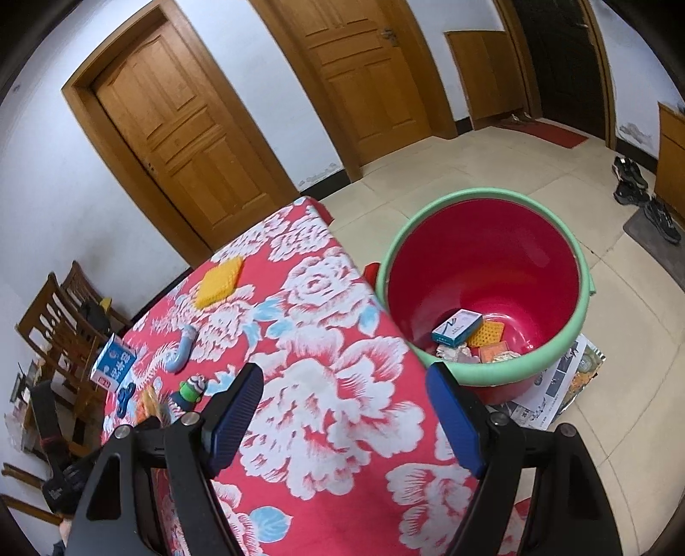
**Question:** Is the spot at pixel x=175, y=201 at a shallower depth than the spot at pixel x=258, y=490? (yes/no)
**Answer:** no

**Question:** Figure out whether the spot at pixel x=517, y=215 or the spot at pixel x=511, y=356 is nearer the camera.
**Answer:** the spot at pixel x=517, y=215

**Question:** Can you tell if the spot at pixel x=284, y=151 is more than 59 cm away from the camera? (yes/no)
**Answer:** yes

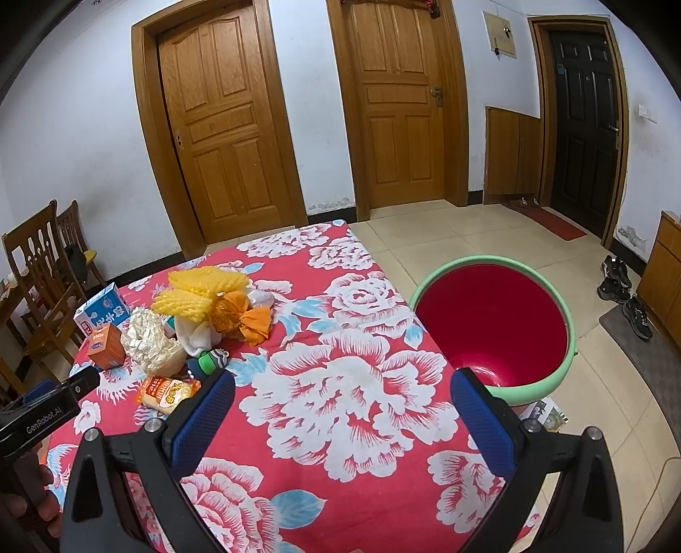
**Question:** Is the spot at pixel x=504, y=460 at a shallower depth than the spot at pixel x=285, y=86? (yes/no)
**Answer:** yes

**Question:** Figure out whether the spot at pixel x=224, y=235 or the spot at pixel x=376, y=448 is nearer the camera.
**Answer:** the spot at pixel x=376, y=448

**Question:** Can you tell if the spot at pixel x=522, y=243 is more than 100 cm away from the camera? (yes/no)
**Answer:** yes

